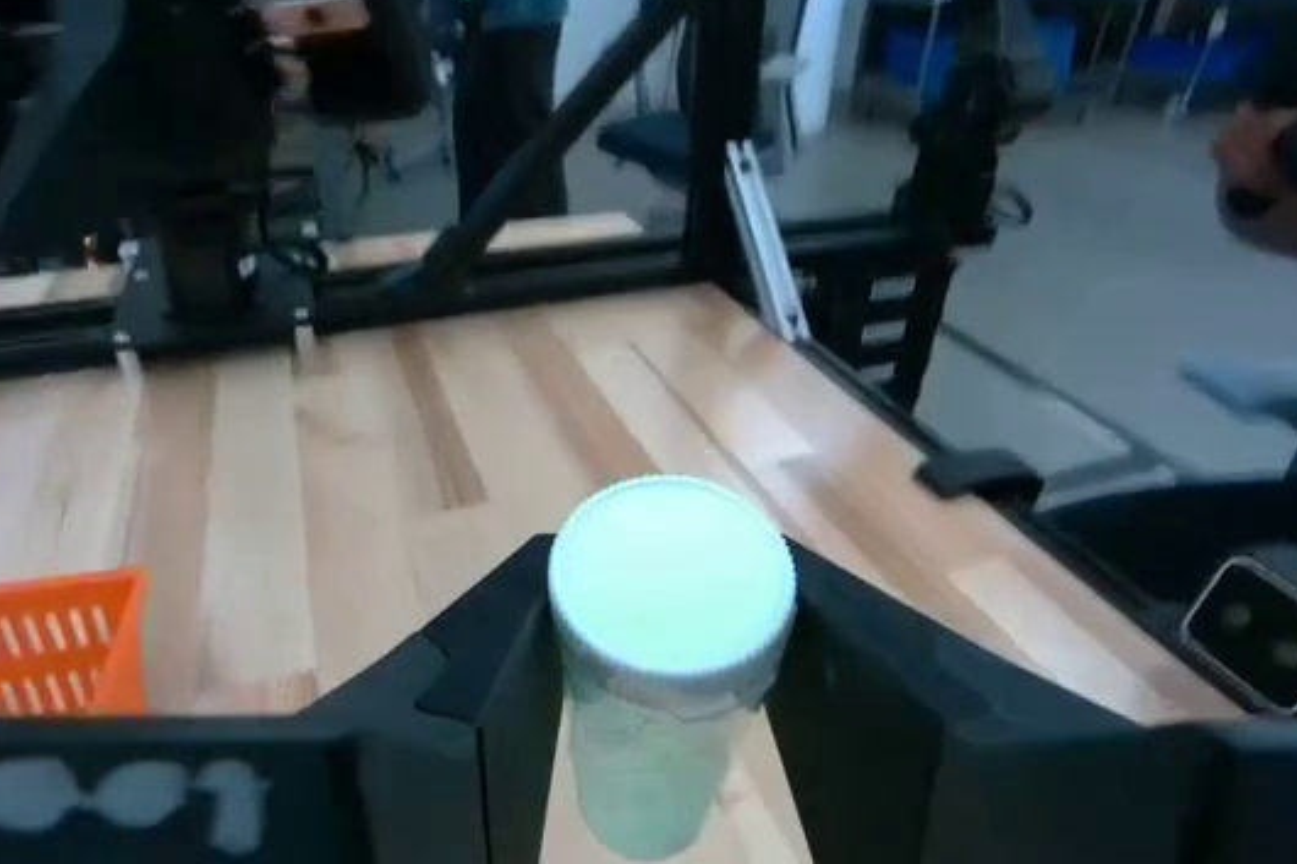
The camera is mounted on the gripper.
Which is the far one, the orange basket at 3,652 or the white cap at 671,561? The orange basket is deeper.
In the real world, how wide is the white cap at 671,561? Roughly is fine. I'd estimate 0.03 meters.
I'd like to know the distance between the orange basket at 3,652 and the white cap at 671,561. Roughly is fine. ~0.28 meters
